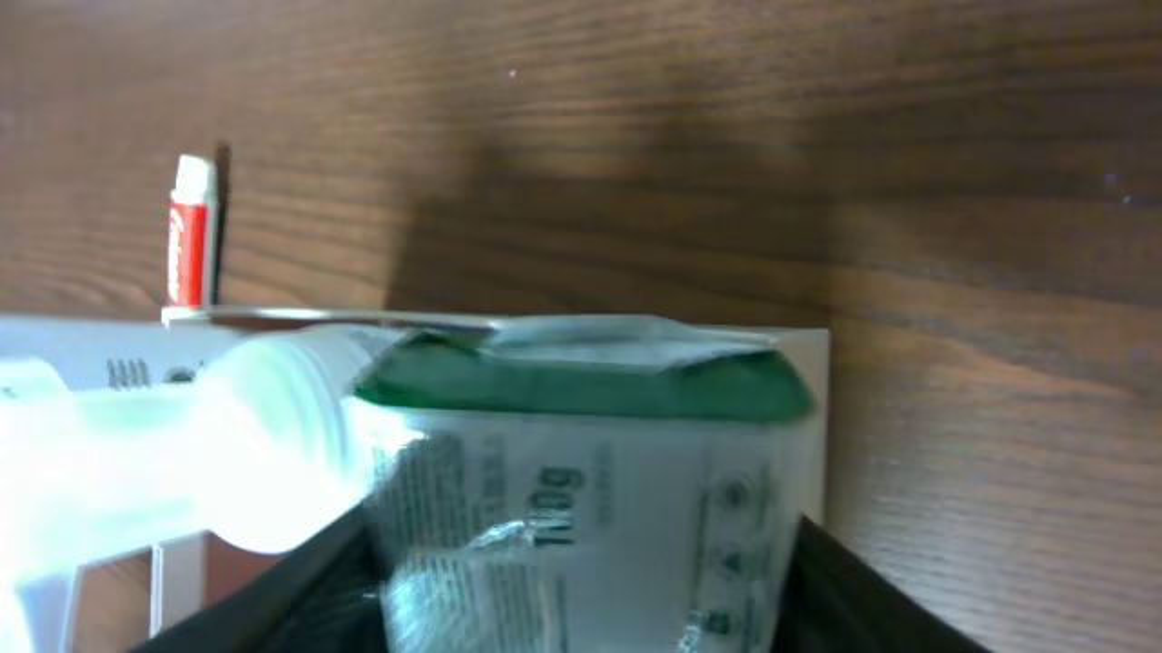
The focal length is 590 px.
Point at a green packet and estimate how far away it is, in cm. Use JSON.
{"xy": [583, 508], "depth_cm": 6.8}
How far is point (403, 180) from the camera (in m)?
0.263
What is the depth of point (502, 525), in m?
0.070
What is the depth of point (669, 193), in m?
0.203
